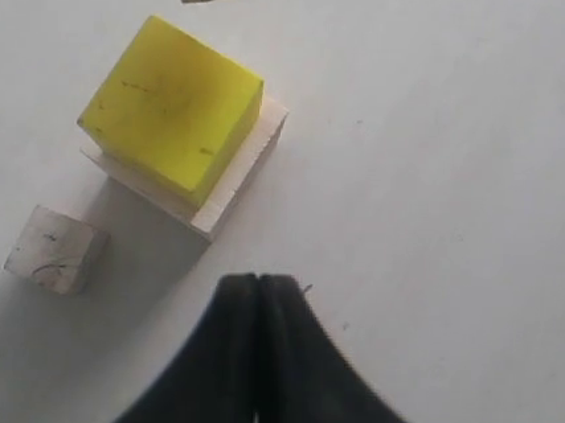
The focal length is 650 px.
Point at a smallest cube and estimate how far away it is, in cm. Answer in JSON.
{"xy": [57, 249], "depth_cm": 36.6}
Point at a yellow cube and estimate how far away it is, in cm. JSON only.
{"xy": [172, 113], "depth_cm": 28.0}
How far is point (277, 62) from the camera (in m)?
0.43
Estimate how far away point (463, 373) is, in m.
0.40
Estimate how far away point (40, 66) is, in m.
0.43
